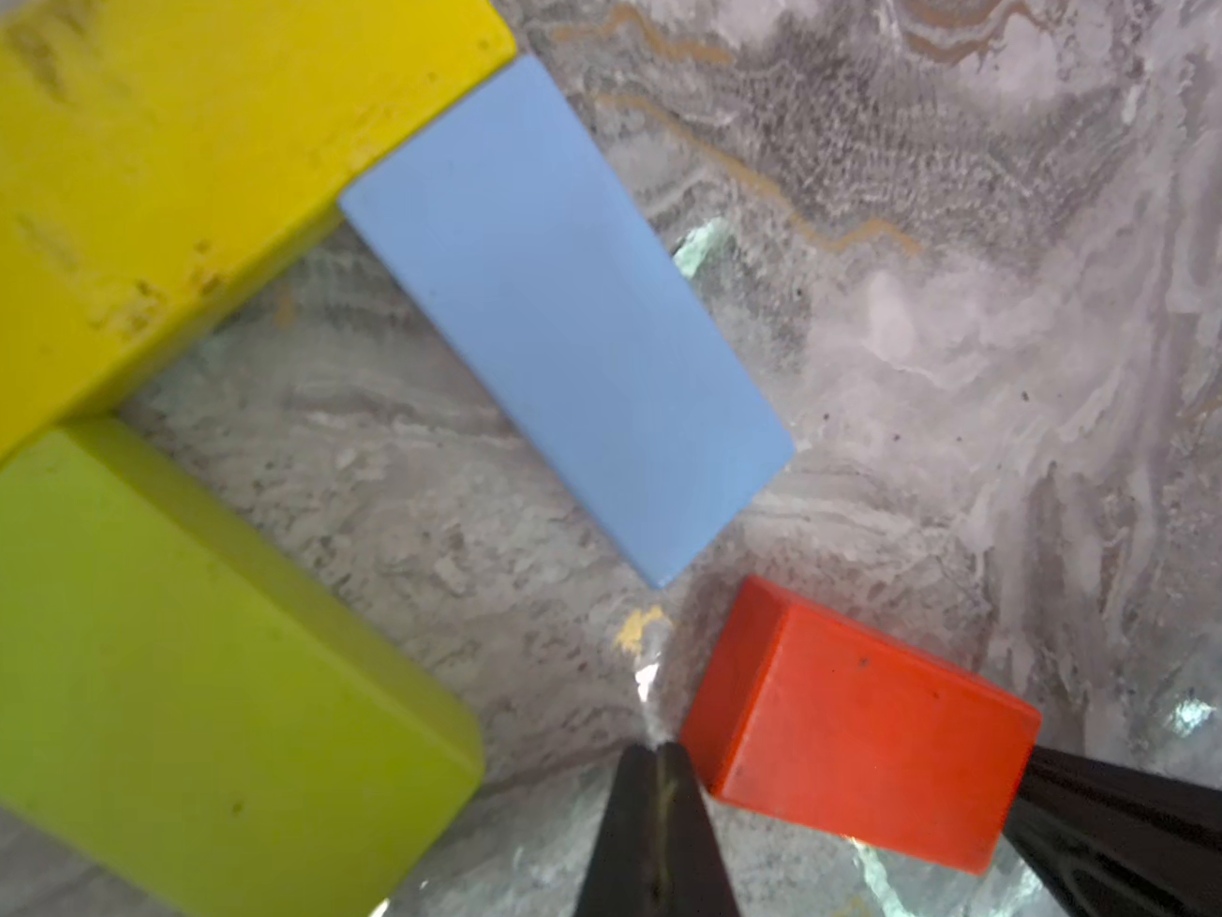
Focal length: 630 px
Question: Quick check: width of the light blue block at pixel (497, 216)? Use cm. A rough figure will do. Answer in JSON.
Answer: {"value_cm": 3}

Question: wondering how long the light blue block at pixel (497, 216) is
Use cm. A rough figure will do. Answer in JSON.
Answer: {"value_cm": 6}

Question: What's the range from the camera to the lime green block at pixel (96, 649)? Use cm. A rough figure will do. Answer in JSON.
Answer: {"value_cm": 7}

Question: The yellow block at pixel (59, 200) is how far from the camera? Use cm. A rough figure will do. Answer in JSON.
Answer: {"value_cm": 6}

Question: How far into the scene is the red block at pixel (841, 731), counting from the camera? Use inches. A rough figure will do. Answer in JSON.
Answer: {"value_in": 4}

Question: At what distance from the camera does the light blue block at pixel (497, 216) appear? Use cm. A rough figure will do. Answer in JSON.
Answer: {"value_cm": 7}

